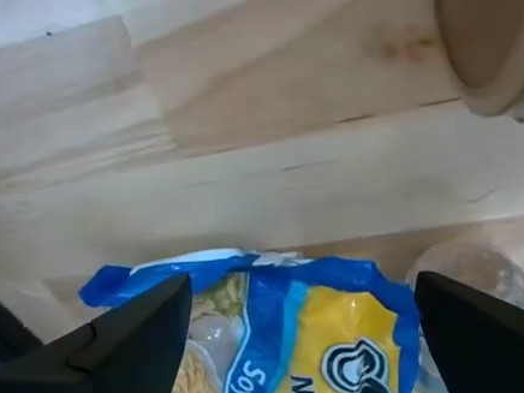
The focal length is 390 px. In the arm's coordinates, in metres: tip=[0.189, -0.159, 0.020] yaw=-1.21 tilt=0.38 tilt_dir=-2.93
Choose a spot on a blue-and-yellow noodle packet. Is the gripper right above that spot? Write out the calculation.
Blue-and-yellow noodle packet: pixel (290, 350)
Spot straight below the gripper: (304, 216)
Error right in the picture ≈ -0.003 m
Error up in the picture ≈ -0.024 m
Picture right, in the arm's axes = (cos(yaw), sin(yaw)) = (cos(-1.21), sin(-1.21)) = (0.353, -0.936)
Picture up, in the arm's axes = (-sin(yaw), cos(yaw)) = (0.936, 0.353)
Move = error right · picture right + error up · picture up = -0.003 · (0.353, -0.936) + (-0.024) · (0.936, 0.353) = (-0.024, -0.006) m
Goal = tip + move = (0.189, -0.159) + (-0.024, -0.006) = (0.165, -0.165) m
Distance to move = √((-0.024)² + (-0.006)²) = 0.025 m
Lined up (within 0.02 m)? 0.025 ≥ 0.02, so no
